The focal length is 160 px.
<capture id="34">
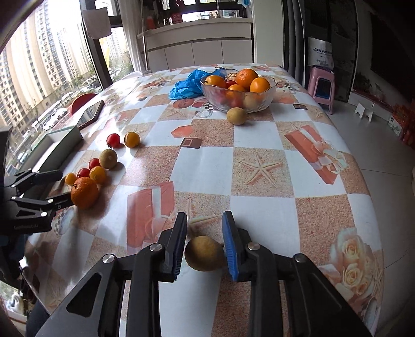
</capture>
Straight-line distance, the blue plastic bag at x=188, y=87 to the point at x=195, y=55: 1391 mm.
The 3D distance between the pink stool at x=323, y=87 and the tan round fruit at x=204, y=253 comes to 1807 mm.
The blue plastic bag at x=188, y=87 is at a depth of 282 mm.
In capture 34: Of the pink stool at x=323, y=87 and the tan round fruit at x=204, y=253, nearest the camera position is the tan round fruit.
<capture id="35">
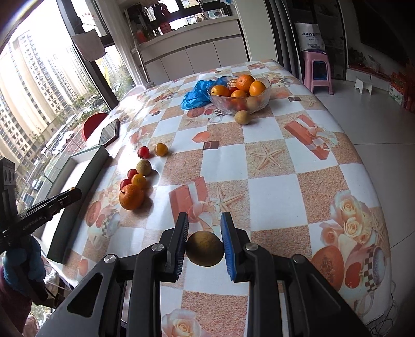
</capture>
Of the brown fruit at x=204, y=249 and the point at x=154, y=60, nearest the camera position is the brown fruit at x=204, y=249.
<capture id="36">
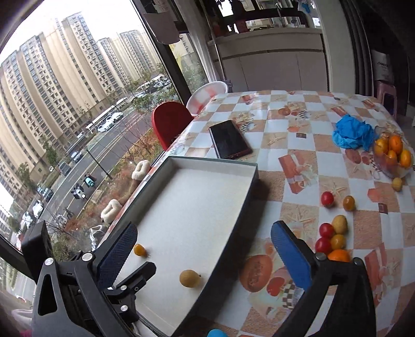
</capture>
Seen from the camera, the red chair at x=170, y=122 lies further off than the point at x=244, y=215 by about 759 mm.
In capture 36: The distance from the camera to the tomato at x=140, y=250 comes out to 236 mm.
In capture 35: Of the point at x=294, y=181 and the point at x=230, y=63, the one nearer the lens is the point at x=294, y=181.
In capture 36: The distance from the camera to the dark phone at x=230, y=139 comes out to 379 mm.
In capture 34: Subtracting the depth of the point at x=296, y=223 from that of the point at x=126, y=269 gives -54 mm.
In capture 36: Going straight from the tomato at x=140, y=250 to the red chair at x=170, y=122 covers 914 mm.
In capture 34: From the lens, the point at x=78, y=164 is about 210 mm away.
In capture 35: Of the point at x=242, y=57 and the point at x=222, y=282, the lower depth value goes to the point at x=222, y=282.
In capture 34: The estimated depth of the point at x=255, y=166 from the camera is 162 mm.
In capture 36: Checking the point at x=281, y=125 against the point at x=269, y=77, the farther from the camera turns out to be the point at x=269, y=77.
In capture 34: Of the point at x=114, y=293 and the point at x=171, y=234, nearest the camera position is the point at x=114, y=293.
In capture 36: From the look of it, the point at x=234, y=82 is 1453 mm from the camera.
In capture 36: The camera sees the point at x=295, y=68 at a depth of 1049 mm.
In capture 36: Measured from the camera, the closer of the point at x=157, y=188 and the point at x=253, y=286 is the point at x=253, y=286.
